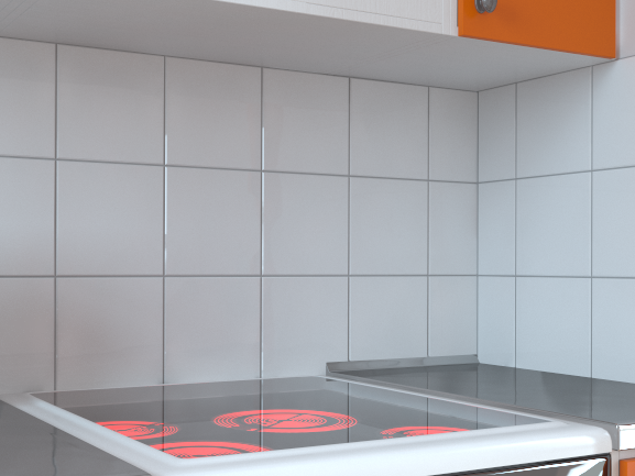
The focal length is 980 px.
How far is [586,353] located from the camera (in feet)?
5.72

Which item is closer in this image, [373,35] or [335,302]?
[373,35]

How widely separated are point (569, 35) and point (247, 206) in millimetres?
609

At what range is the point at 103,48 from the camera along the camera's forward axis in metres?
1.58

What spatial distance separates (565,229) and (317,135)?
0.48 m

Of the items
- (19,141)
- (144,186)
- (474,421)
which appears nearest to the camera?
(474,421)

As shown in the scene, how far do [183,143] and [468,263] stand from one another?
659 mm

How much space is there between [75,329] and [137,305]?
4.4 inches

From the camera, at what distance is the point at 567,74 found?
1.80 meters

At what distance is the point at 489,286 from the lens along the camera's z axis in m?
1.96

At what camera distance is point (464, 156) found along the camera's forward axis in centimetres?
198

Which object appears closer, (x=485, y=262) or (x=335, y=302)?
(x=335, y=302)

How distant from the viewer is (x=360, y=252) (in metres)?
1.84

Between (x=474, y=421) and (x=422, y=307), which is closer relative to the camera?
(x=474, y=421)

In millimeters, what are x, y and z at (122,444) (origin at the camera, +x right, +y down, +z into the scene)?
(-215, 229, 1063)

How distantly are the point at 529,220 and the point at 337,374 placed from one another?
471 millimetres

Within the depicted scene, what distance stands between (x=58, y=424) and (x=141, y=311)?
1.40 feet

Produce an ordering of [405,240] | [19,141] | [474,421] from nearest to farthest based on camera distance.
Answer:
1. [474,421]
2. [19,141]
3. [405,240]

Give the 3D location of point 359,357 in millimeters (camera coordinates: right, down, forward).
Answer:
(78, 226, 1836)

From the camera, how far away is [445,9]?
151 cm

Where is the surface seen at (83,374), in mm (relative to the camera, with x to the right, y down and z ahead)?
(-378, 220, 1549)

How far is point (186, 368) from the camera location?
64.8 inches

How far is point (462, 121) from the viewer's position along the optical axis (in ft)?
6.50
